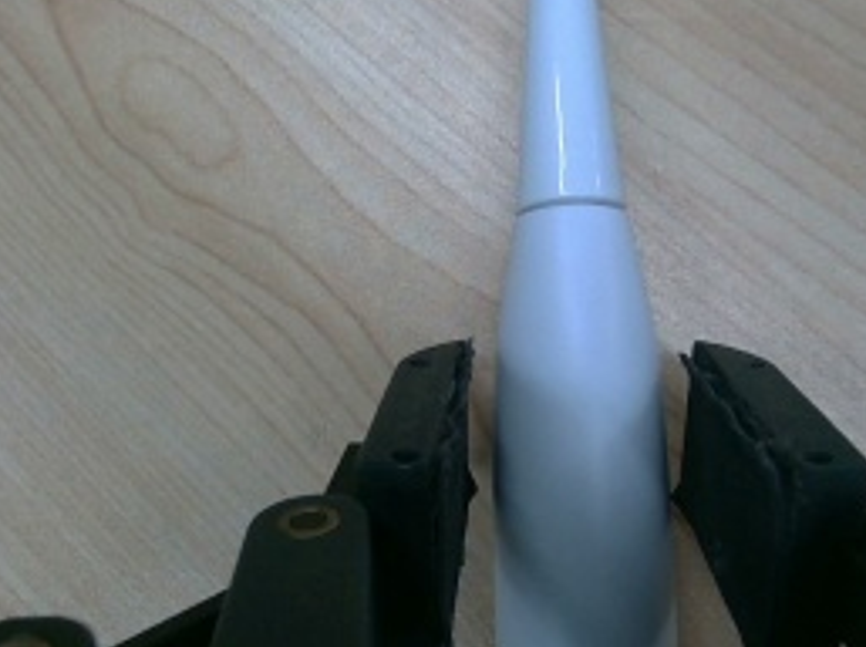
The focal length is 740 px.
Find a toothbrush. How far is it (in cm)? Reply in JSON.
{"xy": [581, 470], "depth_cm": 8.4}
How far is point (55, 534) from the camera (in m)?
0.119
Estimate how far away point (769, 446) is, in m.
0.072
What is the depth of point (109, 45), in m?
0.124
